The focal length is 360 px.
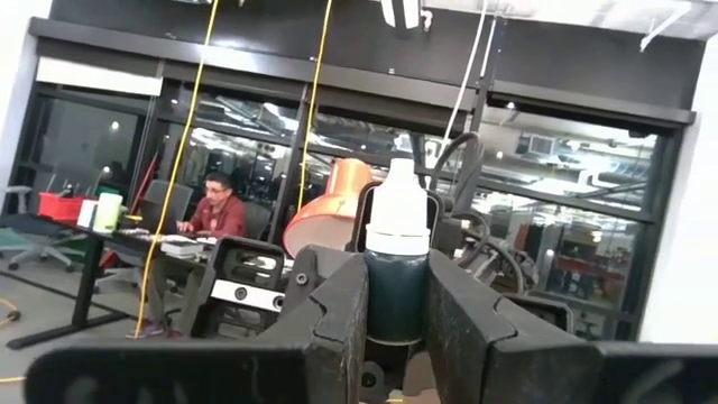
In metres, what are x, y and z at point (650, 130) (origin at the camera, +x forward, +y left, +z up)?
(3.191, -2.557, 0.668)

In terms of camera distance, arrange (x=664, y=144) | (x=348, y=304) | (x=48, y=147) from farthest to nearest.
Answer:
1. (x=48, y=147)
2. (x=664, y=144)
3. (x=348, y=304)

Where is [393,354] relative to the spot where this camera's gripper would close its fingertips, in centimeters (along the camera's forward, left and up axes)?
(5.5, -0.4, -4.8)

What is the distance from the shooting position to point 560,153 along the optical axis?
3371 millimetres

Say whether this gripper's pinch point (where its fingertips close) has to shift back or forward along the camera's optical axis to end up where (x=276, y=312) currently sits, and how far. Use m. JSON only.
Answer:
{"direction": "forward", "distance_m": 0.078}

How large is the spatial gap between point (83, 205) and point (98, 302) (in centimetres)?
122.8

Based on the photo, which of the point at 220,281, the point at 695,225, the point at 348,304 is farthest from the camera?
the point at 695,225

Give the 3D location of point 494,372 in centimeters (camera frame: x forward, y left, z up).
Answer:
(6.3, -2.3, -2.9)

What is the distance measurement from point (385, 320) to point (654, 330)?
3.870 metres

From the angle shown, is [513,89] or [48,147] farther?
[48,147]

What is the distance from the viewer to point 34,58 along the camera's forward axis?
144.00 inches

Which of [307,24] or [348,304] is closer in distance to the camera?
[348,304]

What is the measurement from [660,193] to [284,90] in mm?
3500

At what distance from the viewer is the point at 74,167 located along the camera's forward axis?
144.23 inches

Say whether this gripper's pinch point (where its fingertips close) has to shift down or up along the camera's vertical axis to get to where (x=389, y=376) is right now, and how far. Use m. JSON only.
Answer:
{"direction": "down", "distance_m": 0.060}

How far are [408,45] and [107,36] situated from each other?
9.749 ft

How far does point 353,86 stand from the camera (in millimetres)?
3320

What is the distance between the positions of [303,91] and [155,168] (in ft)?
5.493

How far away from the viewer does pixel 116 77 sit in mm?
3621

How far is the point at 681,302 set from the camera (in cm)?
282.2

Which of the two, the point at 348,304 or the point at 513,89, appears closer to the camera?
the point at 348,304

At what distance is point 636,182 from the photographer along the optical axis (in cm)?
326.3

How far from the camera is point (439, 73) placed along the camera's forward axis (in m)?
3.260

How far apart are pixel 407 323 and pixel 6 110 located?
4.916 meters

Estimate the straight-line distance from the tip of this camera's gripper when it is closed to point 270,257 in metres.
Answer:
0.107

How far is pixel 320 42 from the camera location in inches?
132.94

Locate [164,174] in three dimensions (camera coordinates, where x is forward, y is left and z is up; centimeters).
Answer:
(358.6, 196.5, 31.3)
